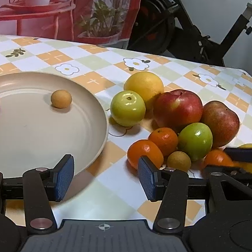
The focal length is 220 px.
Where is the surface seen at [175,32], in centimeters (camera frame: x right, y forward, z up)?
(32.9, 127.7, 59.3)

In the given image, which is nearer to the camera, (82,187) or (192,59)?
(82,187)

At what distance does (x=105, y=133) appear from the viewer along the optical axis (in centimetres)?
24.0

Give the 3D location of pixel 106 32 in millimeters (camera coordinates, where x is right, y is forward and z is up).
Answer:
(-108, 1162, 535)

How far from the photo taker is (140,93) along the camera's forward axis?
0.30 m

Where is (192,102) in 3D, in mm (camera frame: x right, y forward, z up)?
(88, 276, 30)

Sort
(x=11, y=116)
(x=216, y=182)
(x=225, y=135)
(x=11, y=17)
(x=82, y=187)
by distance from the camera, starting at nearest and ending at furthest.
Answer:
(x=216, y=182) < (x=82, y=187) < (x=11, y=116) < (x=225, y=135) < (x=11, y=17)

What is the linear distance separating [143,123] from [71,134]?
0.11m

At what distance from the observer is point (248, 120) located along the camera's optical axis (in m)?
0.39

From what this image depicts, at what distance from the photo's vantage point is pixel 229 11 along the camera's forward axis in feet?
3.92

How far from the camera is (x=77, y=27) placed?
0.98 metres

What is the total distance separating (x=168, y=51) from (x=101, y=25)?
52.7cm

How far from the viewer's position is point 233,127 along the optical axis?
0.903ft

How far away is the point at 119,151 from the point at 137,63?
0.26 metres

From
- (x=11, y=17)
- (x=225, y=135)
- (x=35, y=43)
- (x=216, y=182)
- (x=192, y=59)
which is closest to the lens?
(x=216, y=182)

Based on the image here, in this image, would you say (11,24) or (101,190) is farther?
(11,24)

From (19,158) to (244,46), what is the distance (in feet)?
4.99

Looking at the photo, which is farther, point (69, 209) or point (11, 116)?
point (11, 116)

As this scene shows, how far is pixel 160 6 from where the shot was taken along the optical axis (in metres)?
1.21

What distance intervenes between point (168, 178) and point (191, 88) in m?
0.35

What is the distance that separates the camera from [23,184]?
0.288 feet

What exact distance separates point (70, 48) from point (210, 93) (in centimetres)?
31.8

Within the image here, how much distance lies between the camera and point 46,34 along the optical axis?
2.835 feet
